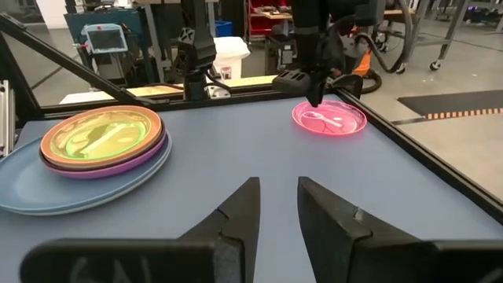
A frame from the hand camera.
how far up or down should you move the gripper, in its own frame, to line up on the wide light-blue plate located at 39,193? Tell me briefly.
Go 13.7 cm down.

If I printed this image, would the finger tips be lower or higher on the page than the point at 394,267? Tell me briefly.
The finger tips are higher in the image.

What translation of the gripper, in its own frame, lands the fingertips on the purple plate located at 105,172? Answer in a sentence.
The gripper should go 22.7 cm left, 11.5 cm down and 23.3 cm forward.

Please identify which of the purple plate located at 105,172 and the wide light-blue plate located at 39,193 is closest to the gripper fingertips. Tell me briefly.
The purple plate.

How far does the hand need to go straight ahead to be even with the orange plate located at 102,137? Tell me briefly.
Roughly 31.1 cm ahead of the tips.

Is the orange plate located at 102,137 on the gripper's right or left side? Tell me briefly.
I'd say left.

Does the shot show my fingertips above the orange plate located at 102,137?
No.

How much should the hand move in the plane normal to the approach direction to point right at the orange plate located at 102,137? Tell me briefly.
The gripper should go 27.0 cm left and 8.7 cm down.

